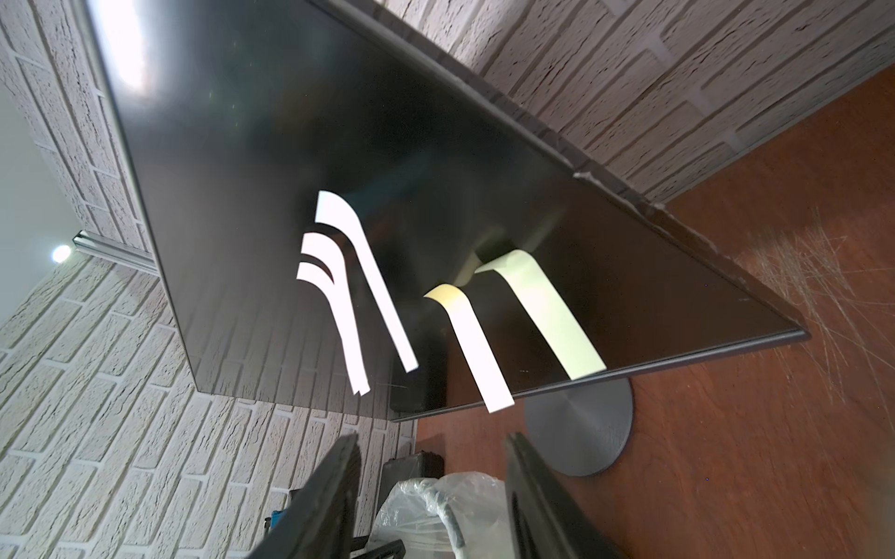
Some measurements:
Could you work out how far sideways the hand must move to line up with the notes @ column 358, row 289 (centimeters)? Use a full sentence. Laterally, the notes @ column 358, row 289 lie away from the gripper tips by 4.6 cm left.
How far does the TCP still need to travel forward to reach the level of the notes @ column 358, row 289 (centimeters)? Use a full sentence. Ignoring sideways offset, the notes @ column 358, row 289 are ahead of the fingertips along the gripper's pointing direction by 10.1 cm.
